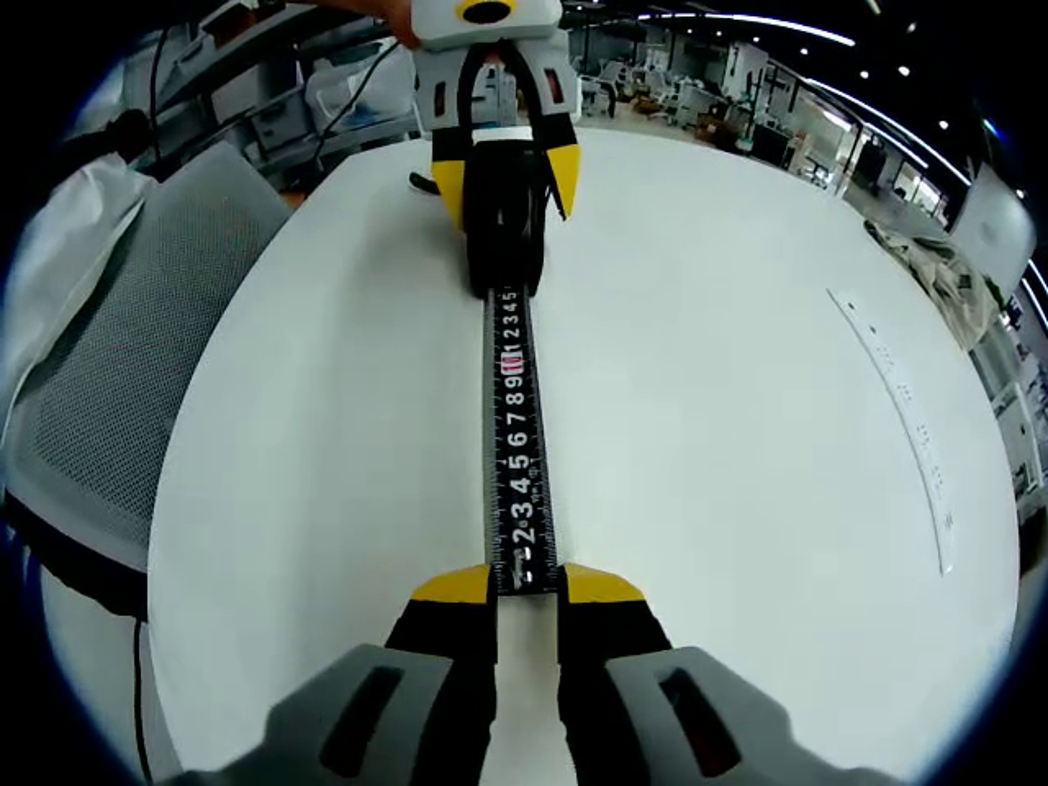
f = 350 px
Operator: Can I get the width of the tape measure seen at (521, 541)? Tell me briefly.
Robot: The tape measure seen at (521, 541) is approximately 0.02 m in width.
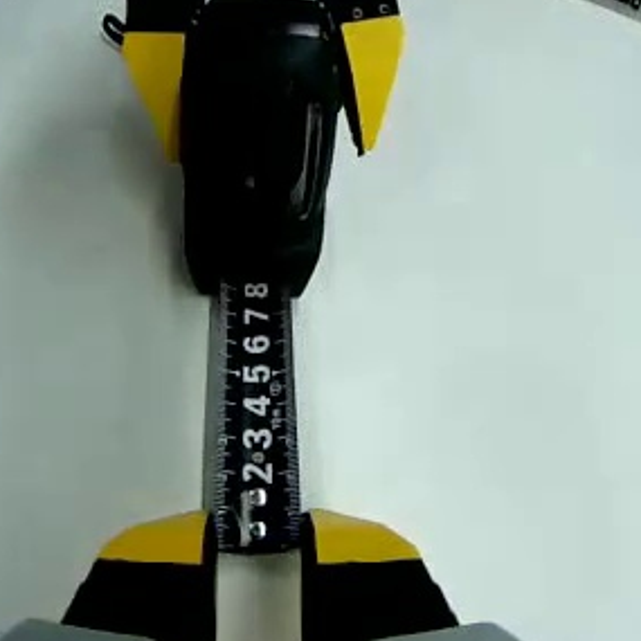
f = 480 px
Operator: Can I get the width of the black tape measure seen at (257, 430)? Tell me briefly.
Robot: The black tape measure seen at (257, 430) is approximately 0.02 m in width.
